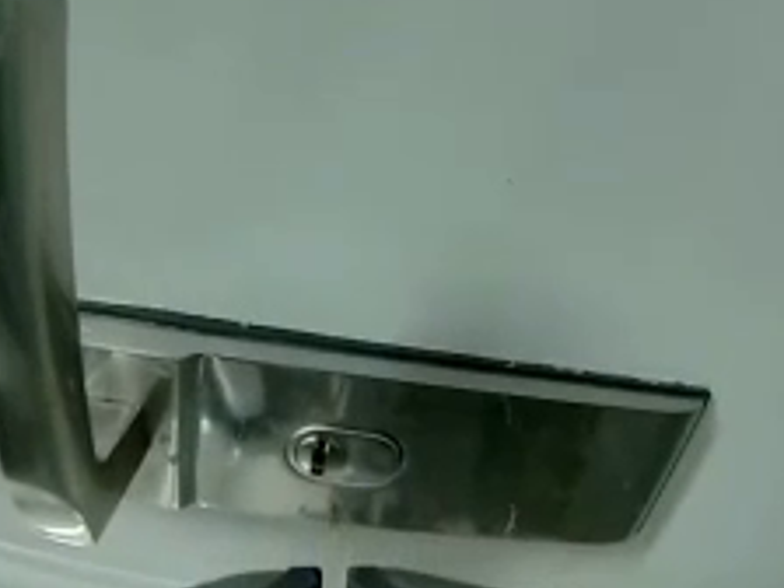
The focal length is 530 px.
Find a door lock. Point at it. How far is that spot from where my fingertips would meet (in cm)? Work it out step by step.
Where the fingertips would meet: pixel (307, 567), depth: about 10.7 cm
Door lock: pixel (348, 460), depth: about 17.0 cm
Ahead = object depth - fingertip depth = 17.0 - 10.7 = 6.3 cm
Right of the fingertips: about 1.0 cm
Down from the fingertips: about -0.6 cm
Total distance = sqrt(ahead^2 + right^2 + down^2) = sqrt(6.3^2 + 1.0^2 + (-0.6)^2) = 6.4 cm
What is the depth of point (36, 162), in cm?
8.8
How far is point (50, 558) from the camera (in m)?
0.21
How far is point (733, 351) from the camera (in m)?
0.16
